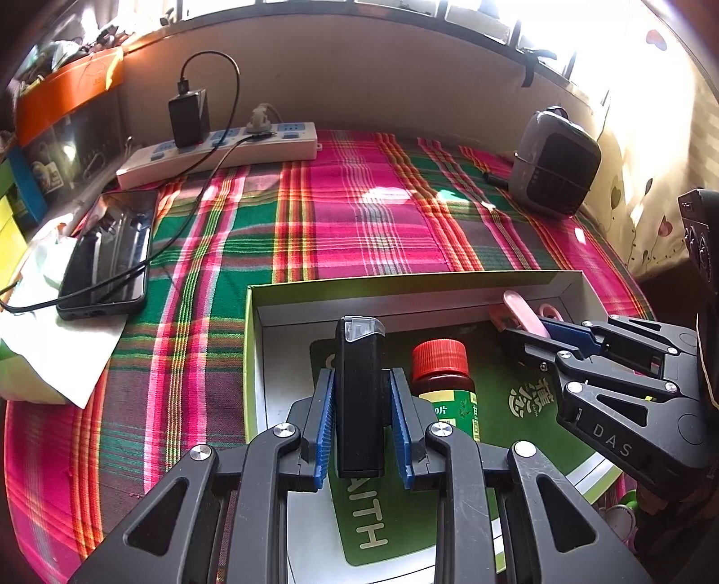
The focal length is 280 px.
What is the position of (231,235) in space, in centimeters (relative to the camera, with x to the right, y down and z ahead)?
(-9.6, -5.2, 18.7)

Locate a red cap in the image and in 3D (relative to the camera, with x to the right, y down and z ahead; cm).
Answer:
(440, 358), at (3.8, 2.4, 12.3)

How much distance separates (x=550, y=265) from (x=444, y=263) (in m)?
0.132

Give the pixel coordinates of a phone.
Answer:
(108, 255)

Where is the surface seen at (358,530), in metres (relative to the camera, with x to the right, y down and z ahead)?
(0.000, 0.100, 0.093)

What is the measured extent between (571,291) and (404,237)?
15.1 cm

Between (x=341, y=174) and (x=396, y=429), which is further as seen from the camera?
(x=341, y=174)

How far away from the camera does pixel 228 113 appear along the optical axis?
32.7cm

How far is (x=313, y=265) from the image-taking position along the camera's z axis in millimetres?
182

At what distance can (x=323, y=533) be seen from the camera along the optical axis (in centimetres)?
9.0

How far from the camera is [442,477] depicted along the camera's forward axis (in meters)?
0.064

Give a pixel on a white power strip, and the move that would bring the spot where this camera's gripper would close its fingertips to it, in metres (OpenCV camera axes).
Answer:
(224,148), offset (-0.146, -0.206, 0.109)

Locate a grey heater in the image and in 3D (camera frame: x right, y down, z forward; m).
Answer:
(557, 165), at (0.234, -0.164, 0.233)

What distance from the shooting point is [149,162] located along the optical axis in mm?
219

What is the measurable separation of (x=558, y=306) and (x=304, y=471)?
225mm

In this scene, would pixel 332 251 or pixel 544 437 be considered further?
pixel 332 251

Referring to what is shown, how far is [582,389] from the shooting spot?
8.0 cm

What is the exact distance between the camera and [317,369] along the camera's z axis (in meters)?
0.138

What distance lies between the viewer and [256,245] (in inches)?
7.22

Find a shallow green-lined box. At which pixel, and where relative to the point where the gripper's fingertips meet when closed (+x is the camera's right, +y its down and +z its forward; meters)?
[404,282], offset (0.024, -0.046, 0.010)

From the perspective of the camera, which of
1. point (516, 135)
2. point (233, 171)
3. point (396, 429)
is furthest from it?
point (516, 135)

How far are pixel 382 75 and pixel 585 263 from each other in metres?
0.389
